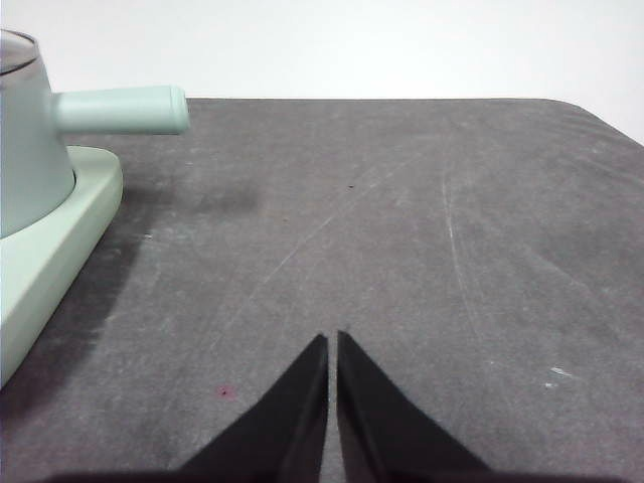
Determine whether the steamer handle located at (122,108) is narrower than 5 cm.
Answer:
Yes
